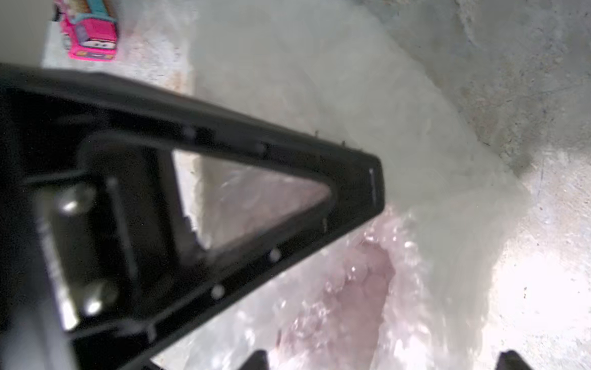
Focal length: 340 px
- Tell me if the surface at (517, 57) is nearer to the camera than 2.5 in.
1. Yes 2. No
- 2.
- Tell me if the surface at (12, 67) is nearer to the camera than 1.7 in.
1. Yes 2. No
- 2.
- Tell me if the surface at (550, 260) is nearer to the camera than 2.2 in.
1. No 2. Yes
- 1.
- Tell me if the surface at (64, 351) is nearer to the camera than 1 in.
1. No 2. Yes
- 1.
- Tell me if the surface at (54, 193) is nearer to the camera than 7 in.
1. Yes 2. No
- 1.
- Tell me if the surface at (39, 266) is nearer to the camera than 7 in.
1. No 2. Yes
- 2.
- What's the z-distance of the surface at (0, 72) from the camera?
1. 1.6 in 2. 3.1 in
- 2.
